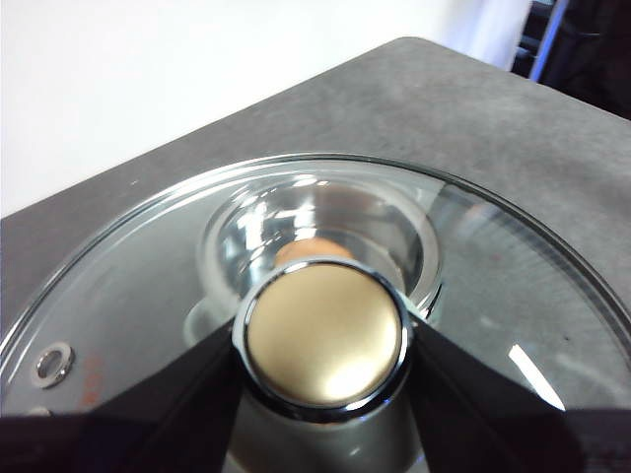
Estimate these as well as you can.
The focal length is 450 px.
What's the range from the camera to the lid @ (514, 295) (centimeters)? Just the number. 55.8
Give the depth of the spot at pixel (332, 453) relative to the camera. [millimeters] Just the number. 101
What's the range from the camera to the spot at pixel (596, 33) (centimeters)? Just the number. 130.9
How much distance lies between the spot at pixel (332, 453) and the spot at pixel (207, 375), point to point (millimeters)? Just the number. 33
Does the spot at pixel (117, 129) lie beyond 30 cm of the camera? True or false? true
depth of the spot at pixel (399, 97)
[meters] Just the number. 0.882
